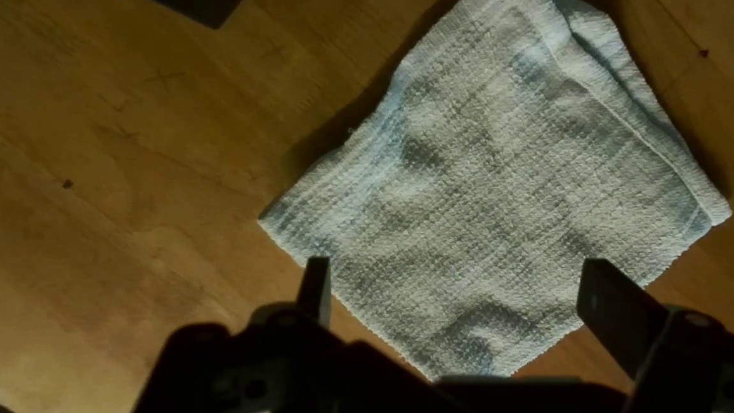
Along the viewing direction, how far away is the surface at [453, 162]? ~26.9 cm
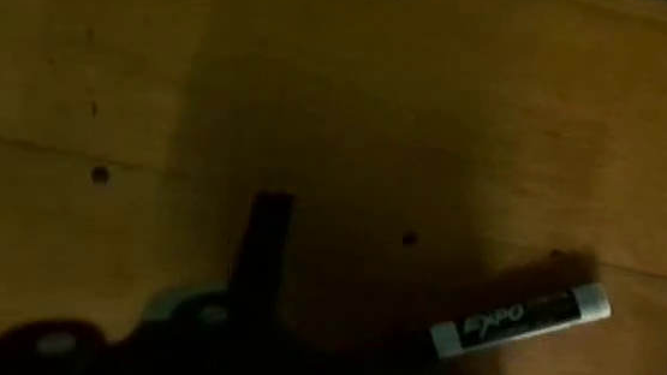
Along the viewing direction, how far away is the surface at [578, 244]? ~46.5 cm
